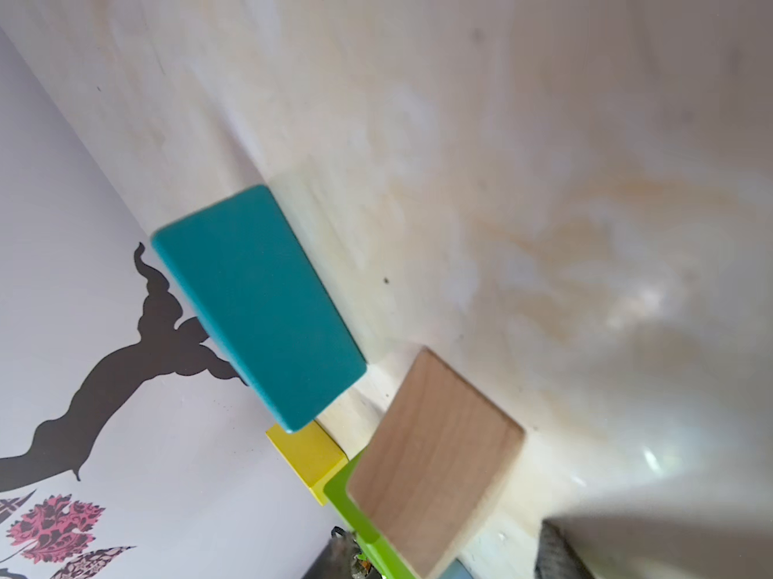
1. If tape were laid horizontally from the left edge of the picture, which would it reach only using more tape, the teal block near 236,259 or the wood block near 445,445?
The wood block.
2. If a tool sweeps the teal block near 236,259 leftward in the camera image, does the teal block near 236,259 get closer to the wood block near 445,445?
No.
